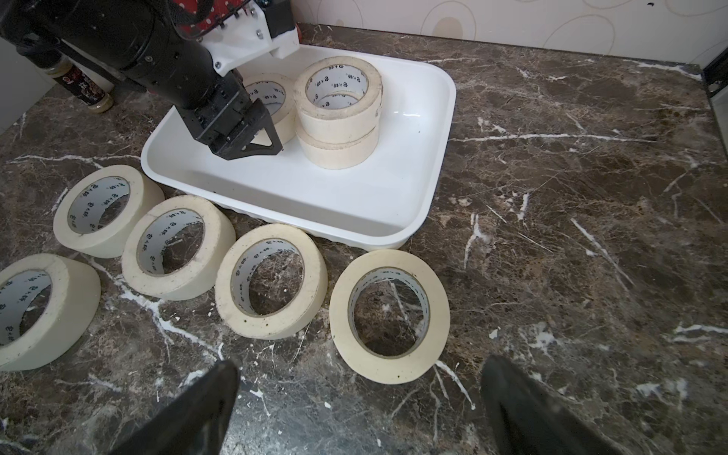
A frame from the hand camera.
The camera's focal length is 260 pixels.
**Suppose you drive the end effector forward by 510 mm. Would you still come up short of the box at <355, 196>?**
No.

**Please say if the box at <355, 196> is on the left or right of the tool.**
Left.

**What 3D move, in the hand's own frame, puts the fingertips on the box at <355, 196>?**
Left 13 mm; down 32 mm; forward 258 mm.

